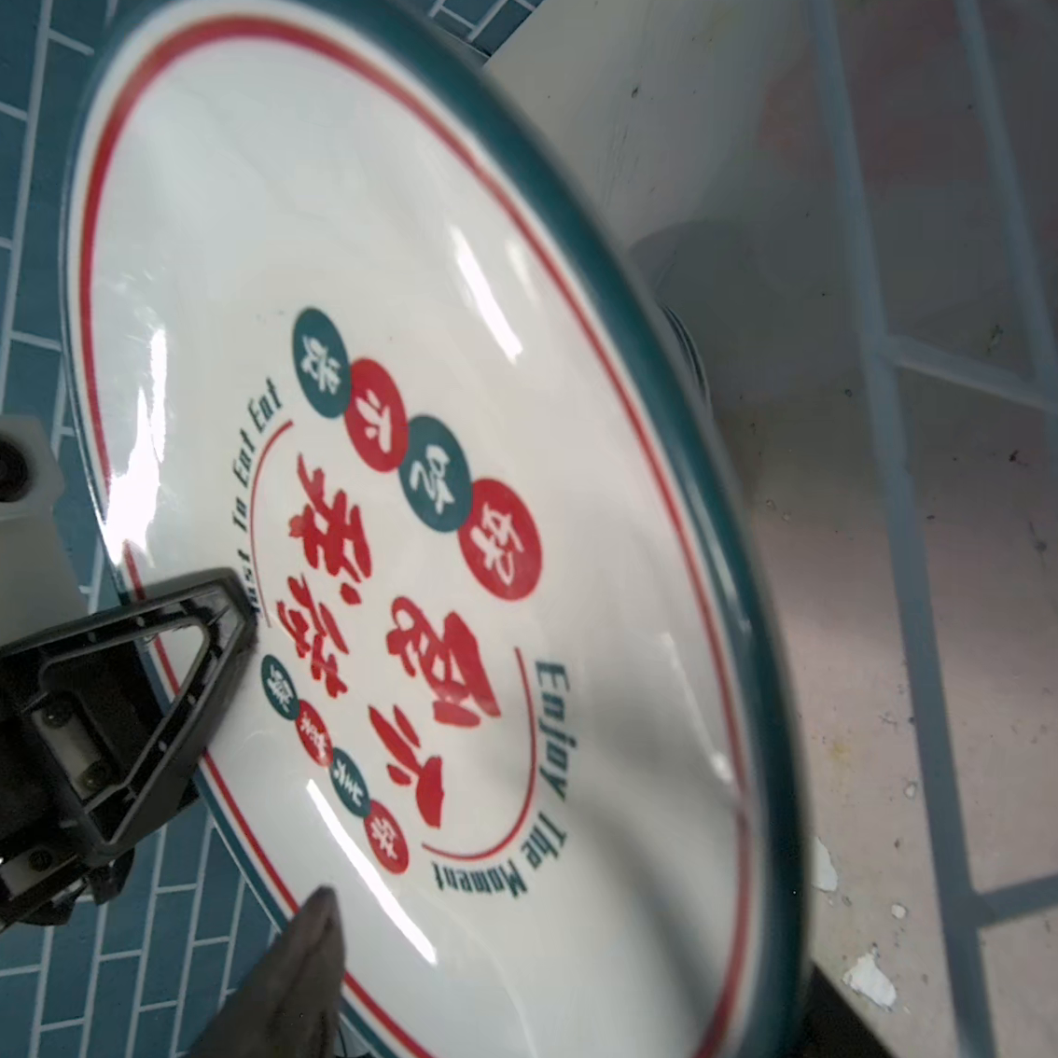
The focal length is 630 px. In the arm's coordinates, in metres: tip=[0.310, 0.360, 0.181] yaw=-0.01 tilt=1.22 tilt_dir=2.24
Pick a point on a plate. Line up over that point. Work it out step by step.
Plate: pixel (389, 411)
Spot straight below the gripper: (576, 911)
Offset right in the picture ≈ 0.006 m, ignoring height (the point only appears left of the landing spot because of the viewpoint)
Offset up in the picture ≈ 0.070 m
Picture right, in the arm's axes = (cos(yaw), sin(yaw)) = (cos(-0.01), sin(-0.01)) = (1.000, -0.010)
Picture up, in the arm's axes = (-sin(yaw), cos(yaw)) = (0.010, 1.000)
Move = offset right · picture right + offset up · picture up = 0.006 · (1.000, -0.010) + 0.070 · (0.010, 1.000) = (0.007, 0.070) m
Goal = tip + move = (0.310, 0.360) + (0.007, 0.070) = (0.317, 0.430) m
Distance to move = √(0.007² + 0.070²) = 0.070 m
Lined up before the move (within 0.02 m)? 0.070 ≥ 0.02, so no
